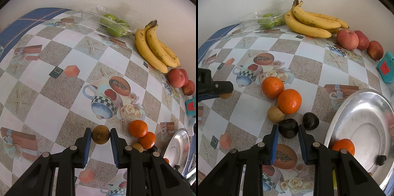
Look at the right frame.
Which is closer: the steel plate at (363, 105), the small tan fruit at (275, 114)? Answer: the small tan fruit
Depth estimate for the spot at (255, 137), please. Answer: roughly 5in
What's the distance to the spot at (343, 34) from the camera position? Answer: roughly 8in
